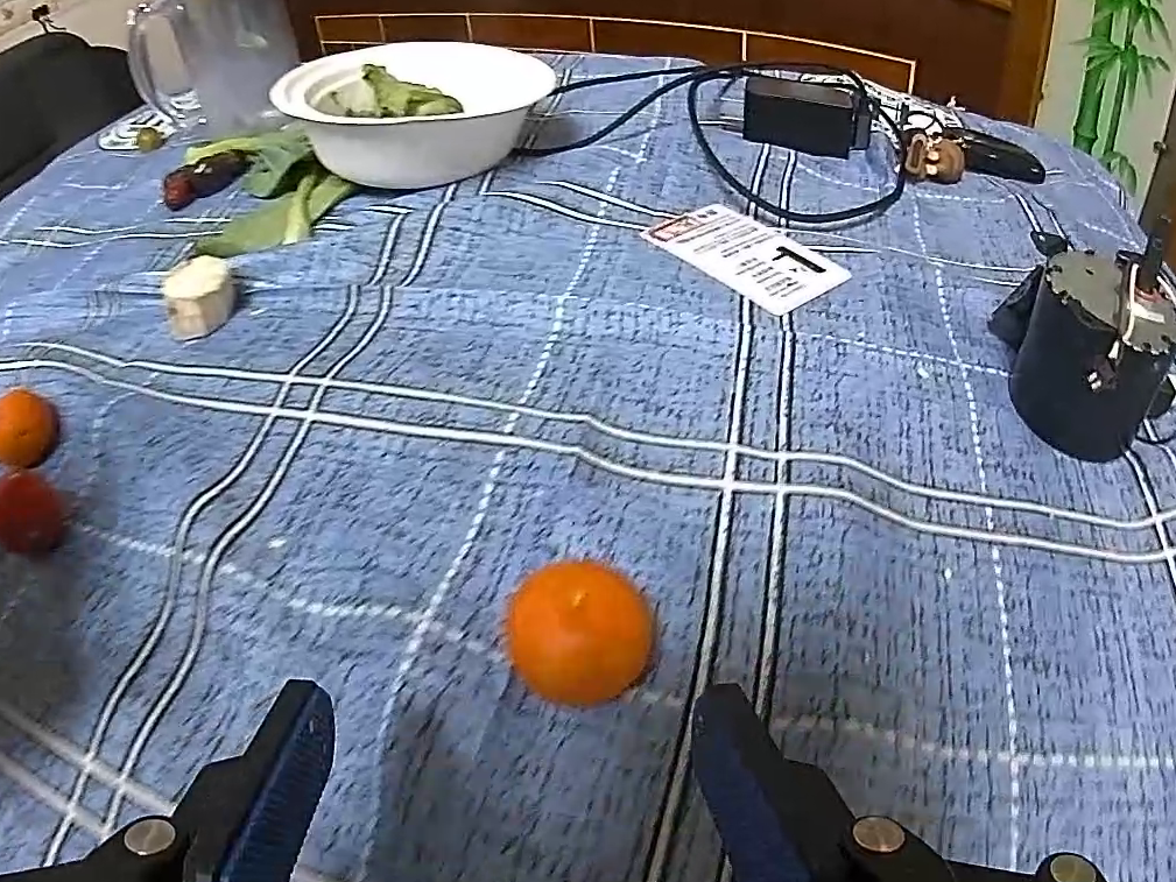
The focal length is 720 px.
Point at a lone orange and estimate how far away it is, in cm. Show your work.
Position in the image: (582, 646)
Endpoints: (502, 633), (657, 633)
Size in pixels = 657 − 502 = 155 px
Actual size ≈ 3.5 cm
Depth = focal length × actual size ÷ size in pixels = 720 × 3.5 ÷ 155 = 16.3 cm
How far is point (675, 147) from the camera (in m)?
0.358
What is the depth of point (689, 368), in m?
0.238
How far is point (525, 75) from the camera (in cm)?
34.6
